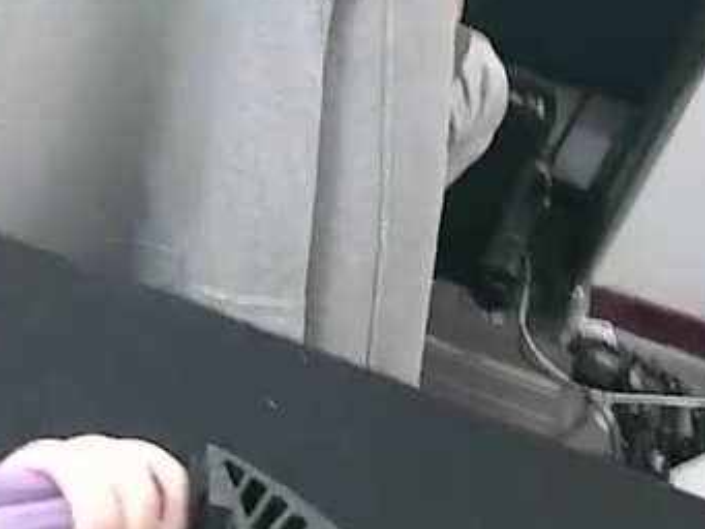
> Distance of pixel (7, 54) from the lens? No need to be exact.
51 cm
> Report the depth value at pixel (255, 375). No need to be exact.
34 cm
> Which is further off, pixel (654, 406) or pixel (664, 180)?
pixel (664, 180)
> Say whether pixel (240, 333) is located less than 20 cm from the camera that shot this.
no
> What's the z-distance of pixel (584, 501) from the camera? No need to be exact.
34 cm
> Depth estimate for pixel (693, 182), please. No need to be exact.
145 cm
